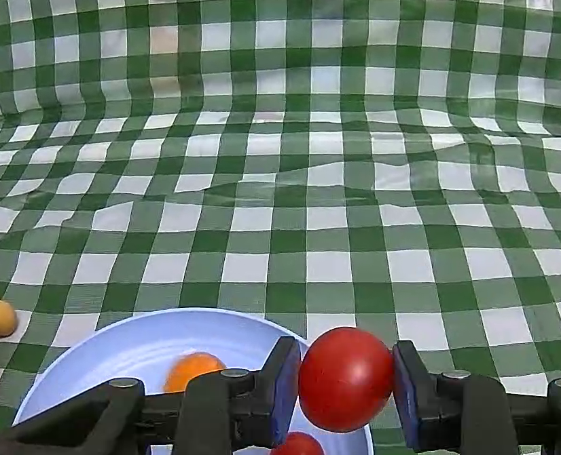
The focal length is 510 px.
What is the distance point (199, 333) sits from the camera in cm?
31.7

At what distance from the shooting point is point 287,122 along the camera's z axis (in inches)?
21.32

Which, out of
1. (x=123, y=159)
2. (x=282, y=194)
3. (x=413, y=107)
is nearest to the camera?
(x=282, y=194)

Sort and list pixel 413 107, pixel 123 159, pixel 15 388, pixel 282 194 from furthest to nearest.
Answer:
1. pixel 413 107
2. pixel 123 159
3. pixel 282 194
4. pixel 15 388

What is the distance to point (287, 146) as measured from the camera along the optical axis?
505 millimetres

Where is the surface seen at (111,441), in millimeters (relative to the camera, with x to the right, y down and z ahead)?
(-27, 33, 71)

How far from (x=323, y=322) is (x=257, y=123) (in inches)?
10.89

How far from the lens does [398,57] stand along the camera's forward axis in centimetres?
54.5

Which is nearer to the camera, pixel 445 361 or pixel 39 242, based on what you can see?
pixel 445 361

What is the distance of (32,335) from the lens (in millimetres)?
343

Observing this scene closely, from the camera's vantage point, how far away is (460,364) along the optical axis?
309 millimetres

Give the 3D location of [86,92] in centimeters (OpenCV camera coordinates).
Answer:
(-24.0, -16.2, 57.2)

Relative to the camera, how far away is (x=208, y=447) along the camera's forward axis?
0.072 metres

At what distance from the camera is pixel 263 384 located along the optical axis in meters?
0.108

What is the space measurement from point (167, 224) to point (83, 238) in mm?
75

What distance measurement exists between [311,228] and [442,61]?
0.281 m

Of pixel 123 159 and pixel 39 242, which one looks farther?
pixel 123 159

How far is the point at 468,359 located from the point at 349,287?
10.1cm

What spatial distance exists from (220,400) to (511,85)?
57.4cm

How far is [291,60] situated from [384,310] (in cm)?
32.9

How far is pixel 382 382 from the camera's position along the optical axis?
127 millimetres

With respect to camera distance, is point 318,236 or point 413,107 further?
point 413,107

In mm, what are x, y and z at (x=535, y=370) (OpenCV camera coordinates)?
(166, 96, 295)
